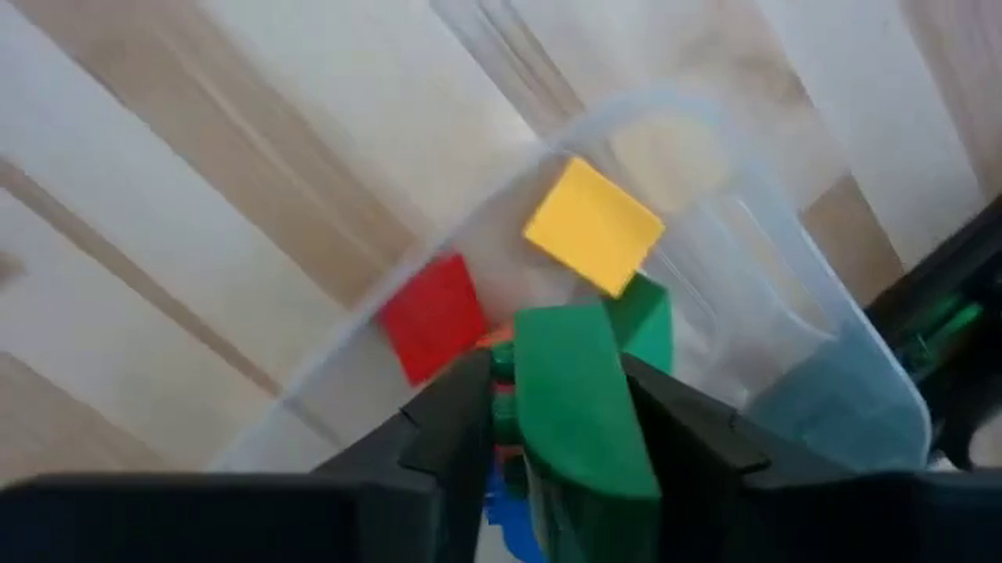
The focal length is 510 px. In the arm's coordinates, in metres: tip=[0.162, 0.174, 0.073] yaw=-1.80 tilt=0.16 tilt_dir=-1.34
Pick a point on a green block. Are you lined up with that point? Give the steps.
Green block: pixel (580, 398)
Where the gripper would land: (558, 372)
Offset right in the picture ≈ -0.003 m
Offset up in the picture ≈ 0.007 m, after correcting for the viewing angle (in raw pixels, the point is below the landing spot)
Picture right, in the arm's axes = (cos(yaw), sin(yaw)) = (cos(-1.80), sin(-1.80)) = (-0.227, -0.974)
Picture up, in the arm's axes = (-sin(yaw), cos(yaw)) = (0.974, -0.227)
Move = offset right * picture right + offset up * picture up = -0.003 * (-0.227, -0.974) + 0.007 * (0.974, -0.227) = (0.007, 0.001) m
New position = tip + move = (0.162, 0.174) + (0.007, 0.001) = (0.169, 0.175) m
Length of the move = sqrt(0.007^2 + 0.001^2) = 0.007 m
Lined up (within 0.02 m)? 0.007 < 0.02, so yes
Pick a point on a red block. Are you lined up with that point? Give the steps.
Red block: pixel (431, 315)
Where the gripper would land: (558, 372)
Offset right in the picture ≈ -0.028 m
Offset up in the picture ≈ -0.012 m, after correcting for the viewing angle (in raw pixels, the point is above the landing spot)
Picture right, in the arm's axes = (cos(yaw), sin(yaw)) = (cos(-1.80), sin(-1.80)) = (-0.227, -0.974)
Picture up, in the arm's axes = (-sin(yaw), cos(yaw)) = (0.974, -0.227)
Move = offset right * picture right + offset up * picture up = -0.028 * (-0.227, -0.974) + (-0.012) * (0.974, -0.227) = (-0.005, 0.030) m
New position = tip + move = (0.162, 0.174) + (-0.005, 0.030) = (0.157, 0.204) m
Length of the move = sqrt((-0.005)^2 + 0.030^2) = 0.030 m
Lined up (within 0.02 m)? 0.030 >= 0.02, so no
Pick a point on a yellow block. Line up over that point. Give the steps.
Yellow block: pixel (595, 227)
Where the gripper would land: (558, 372)
Offset right in the picture ≈ 0.026 m
Offset up in the picture ≈ 0.019 m
Picture right, in the arm's axes = (cos(yaw), sin(yaw)) = (cos(-1.80), sin(-1.80)) = (-0.227, -0.974)
Picture up, in the arm's axes = (-sin(yaw), cos(yaw)) = (0.974, -0.227)
Move = offset right * picture right + offset up * picture up = 0.026 * (-0.227, -0.974) + 0.019 * (0.974, -0.227) = (0.013, -0.030) m
New position = tip + move = (0.162, 0.174) + (0.013, -0.030) = (0.175, 0.144) m
Length of the move = sqrt(0.013^2 + (-0.030)^2) = 0.033 m
Lined up before moving (within 0.02 m)? 0.033 >= 0.02, so no
